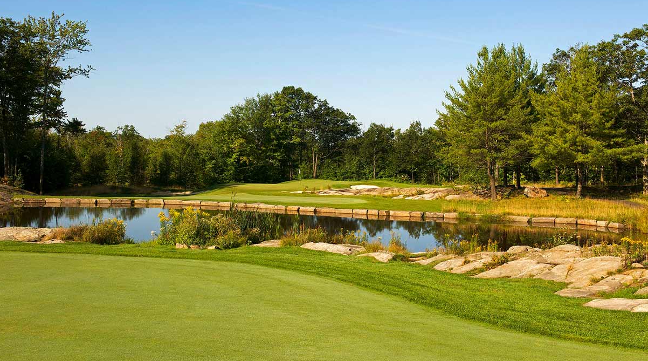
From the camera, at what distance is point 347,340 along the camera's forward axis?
13.9 ft

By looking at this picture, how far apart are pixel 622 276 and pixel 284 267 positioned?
5.57 m

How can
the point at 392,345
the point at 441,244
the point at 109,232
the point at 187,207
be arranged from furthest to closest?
the point at 187,207, the point at 441,244, the point at 109,232, the point at 392,345

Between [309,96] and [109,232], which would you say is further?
[309,96]

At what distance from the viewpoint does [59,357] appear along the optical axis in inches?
133

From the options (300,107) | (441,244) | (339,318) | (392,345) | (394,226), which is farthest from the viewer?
(300,107)

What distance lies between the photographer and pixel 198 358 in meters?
3.50

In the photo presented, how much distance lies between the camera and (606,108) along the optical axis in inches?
1118

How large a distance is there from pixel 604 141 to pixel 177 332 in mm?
31146

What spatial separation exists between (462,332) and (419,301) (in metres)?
1.53

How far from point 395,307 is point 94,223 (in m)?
11.1

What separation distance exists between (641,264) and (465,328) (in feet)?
16.0

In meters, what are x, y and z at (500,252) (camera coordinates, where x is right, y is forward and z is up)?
(4.01, 10.98, -1.63)

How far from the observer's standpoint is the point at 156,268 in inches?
296

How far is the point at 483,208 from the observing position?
85.4 ft

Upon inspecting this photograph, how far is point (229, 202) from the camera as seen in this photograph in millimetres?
28667

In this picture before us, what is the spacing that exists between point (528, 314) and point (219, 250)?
24.9ft

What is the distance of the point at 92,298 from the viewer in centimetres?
529

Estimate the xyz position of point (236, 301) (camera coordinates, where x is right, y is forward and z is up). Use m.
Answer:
(-1.00, 5.46, -1.37)

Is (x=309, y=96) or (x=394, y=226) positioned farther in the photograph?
(x=309, y=96)

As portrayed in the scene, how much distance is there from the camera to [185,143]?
5682 cm

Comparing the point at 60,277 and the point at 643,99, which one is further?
the point at 643,99

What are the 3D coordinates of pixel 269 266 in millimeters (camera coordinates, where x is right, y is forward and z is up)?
(-1000, 8785, -1565)
